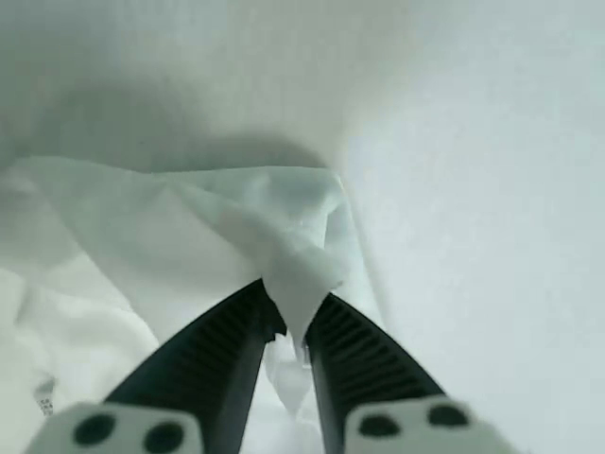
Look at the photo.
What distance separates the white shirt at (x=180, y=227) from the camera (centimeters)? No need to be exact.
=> 16
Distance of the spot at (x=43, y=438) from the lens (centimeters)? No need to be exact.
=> 7
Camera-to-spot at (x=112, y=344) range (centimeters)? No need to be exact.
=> 18
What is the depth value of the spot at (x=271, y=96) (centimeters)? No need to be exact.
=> 15
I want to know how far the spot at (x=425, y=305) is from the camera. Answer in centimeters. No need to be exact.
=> 19
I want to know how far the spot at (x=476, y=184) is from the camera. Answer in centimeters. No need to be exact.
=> 17
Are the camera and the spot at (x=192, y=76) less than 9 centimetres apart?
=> Nope.
